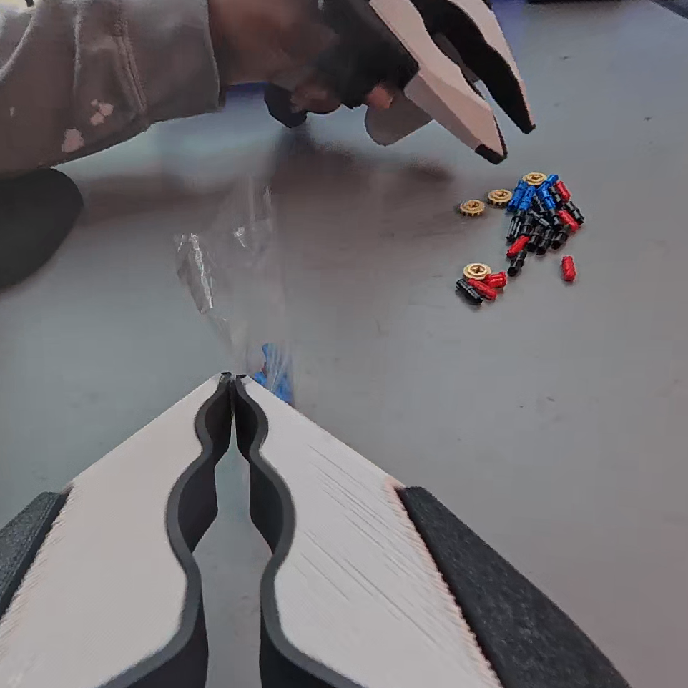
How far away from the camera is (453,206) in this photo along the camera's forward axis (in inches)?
14.19

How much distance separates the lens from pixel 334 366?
0.880ft

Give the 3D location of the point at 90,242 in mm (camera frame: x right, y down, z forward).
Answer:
(-162, -63, 354)

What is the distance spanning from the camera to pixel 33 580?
0.07 metres

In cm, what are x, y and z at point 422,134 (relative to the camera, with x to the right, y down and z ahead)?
(4.4, -13.2, 42.4)

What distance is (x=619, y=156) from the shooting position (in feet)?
1.27

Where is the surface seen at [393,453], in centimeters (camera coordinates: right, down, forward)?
(1.8, 4.5, 23.2)

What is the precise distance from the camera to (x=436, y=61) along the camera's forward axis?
0.33m

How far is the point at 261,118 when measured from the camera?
1.517ft

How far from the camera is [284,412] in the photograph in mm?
116

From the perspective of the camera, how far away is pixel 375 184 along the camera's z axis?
38.3 cm

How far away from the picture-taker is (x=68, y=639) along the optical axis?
0.06 meters
